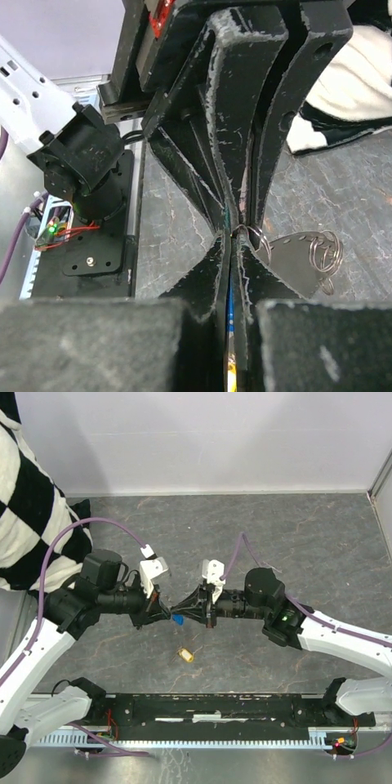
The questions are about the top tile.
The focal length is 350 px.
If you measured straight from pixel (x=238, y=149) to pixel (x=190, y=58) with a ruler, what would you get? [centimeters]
Straight line: 3.9 centimeters.
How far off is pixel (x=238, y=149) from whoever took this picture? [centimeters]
That's 13.5 centimeters.
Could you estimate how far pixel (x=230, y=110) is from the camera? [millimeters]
It's roughly 119 millimeters from the lens.
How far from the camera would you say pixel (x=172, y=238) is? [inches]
Estimated at 17.7 inches.
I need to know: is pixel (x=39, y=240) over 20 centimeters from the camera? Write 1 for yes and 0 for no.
1
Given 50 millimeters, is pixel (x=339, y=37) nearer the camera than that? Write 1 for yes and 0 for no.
0
